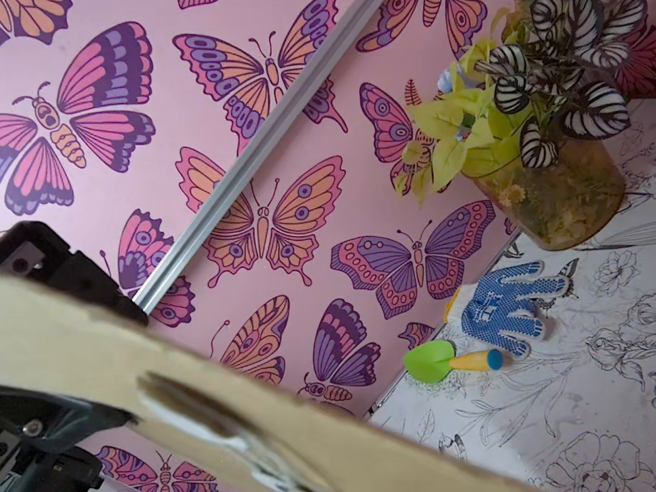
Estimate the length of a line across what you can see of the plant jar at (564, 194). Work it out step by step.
Real size ≈ 15.3 cm
Opposite edges: (509, 216), (619, 173)
Size in pixels = sqrt((619 - 509)^2 + (216 - 173)^2) = 118 px
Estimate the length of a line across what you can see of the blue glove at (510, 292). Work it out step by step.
Real size ≈ 12.8 cm
Opposite edges: (485, 342), (526, 263)
Size in pixels = sqrt((526 - 485)^2 + (342 - 263)^2) = 89 px
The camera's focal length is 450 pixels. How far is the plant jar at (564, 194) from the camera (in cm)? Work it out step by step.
Distance = focal length * real size / size in pixels = 450 * 15.3 / 118 = 58.3 cm
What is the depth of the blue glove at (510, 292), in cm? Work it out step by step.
Distance = focal length * real size / size in pixels = 450 * 12.8 / 89 = 64.7 cm
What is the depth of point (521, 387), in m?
0.568
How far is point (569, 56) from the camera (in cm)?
43.2
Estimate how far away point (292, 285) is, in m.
0.750
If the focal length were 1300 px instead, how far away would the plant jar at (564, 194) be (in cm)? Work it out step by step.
Distance = focal length * real size / size in pixels = 1300 * 15.3 / 118 = 168.6 cm
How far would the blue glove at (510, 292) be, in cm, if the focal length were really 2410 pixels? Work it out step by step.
Distance = focal length * real size / size in pixels = 2410 * 12.8 / 89 = 346.6 cm
